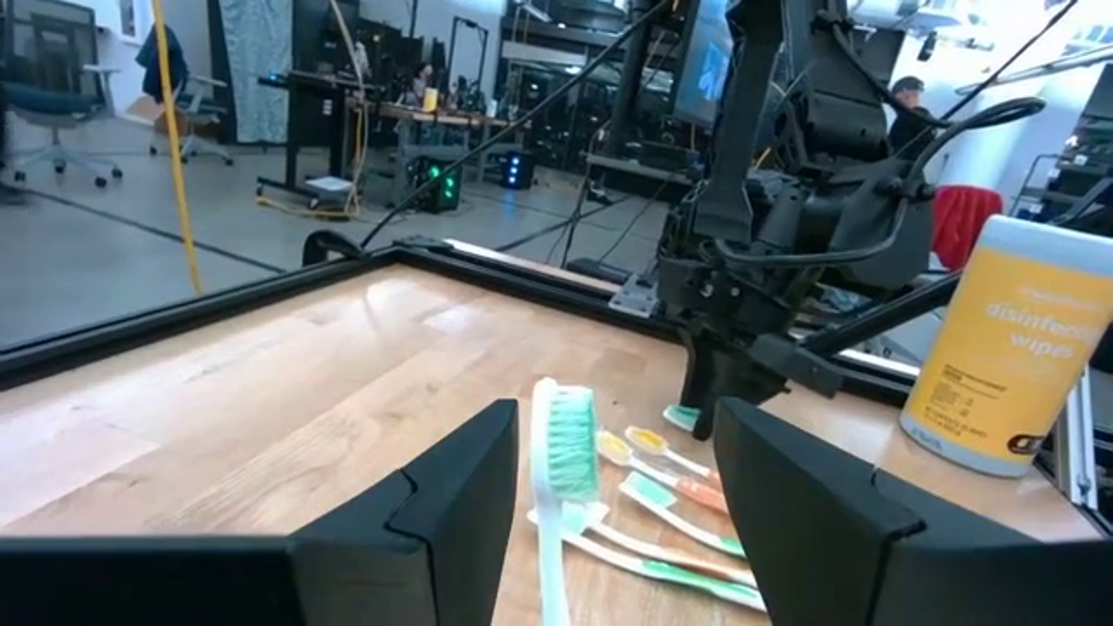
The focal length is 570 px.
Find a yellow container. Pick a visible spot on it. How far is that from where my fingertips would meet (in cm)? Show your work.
Where the fingertips would meet: at (613, 417), depth ≈ 11.0 cm
Yellow container: at (1007, 339), depth ≈ 46.0 cm
Forward = object depth - fingertip depth = 46.0 - 11.0 = 35.0 cm
Right of the fingertips ≈ 35.9 cm
Down from the fingertips ≈ -0.2 cm
Distance = √(forward² + right² + down²) = √(35.0² + 35.9² + (-0.2)²) = 50.1 cm
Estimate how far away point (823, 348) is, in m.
0.61
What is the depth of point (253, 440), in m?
0.34
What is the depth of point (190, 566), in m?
0.04
